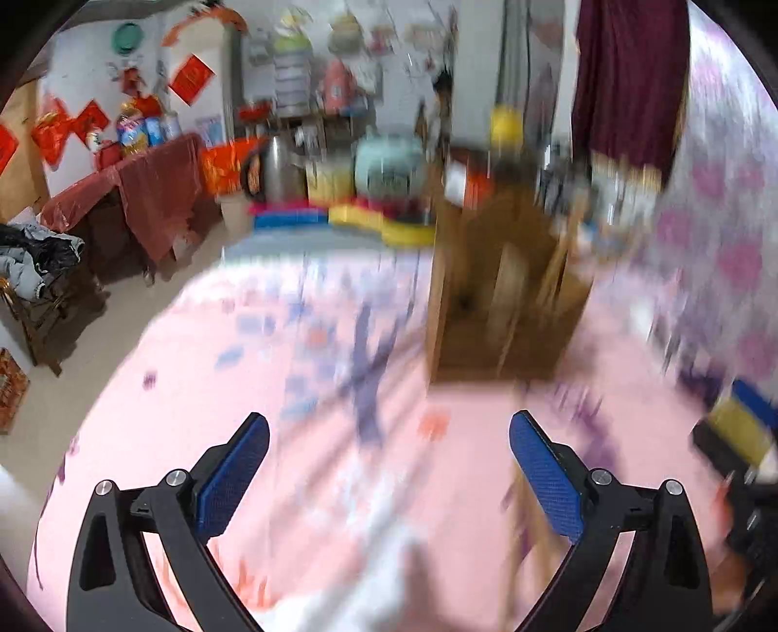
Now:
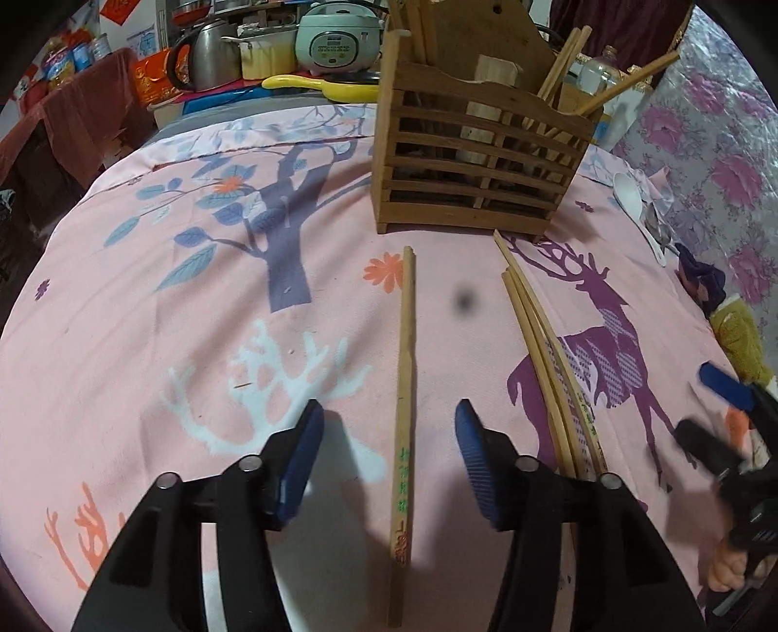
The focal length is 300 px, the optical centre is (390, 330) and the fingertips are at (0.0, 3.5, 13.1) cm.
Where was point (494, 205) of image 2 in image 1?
[513, 362]
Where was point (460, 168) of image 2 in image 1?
[487, 343]
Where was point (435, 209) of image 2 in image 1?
[469, 371]
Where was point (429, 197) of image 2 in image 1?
[465, 363]
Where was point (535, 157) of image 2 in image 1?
[542, 328]
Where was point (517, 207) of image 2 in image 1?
[530, 361]
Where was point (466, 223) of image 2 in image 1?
[492, 376]
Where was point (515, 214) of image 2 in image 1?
[528, 367]
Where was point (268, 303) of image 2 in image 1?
[356, 445]
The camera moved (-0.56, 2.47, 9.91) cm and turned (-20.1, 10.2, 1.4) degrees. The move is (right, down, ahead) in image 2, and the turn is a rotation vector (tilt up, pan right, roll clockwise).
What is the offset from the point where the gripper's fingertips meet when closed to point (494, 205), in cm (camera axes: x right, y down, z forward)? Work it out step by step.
Match in image 1: (513, 362)
Lens distortion: too large to triangulate
Estimated depth ≈ 19.8 cm
Right of the camera ≈ 7.7 cm
Down from the camera ≈ -9.3 cm
From the fingertips = (right, down, depth) - fingertips = (7.7, -9.3, 19.8) - (0.0, 3.5, 13.1) = (7.7, -12.8, 6.7) cm
Between the fingers? no
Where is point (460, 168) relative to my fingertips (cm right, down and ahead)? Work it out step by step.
Match in image 1: (487, 343)
Lens distortion: too large to triangulate
Estimated depth ≈ 16.5 cm
Right of the camera ≈ 4.4 cm
Down from the camera ≈ -10.2 cm
From the fingertips = (right, down, depth) - fingertips = (4.4, -10.2, 16.5) - (0.0, 3.5, 13.1) = (4.4, -13.7, 3.4) cm
Between the fingers? no
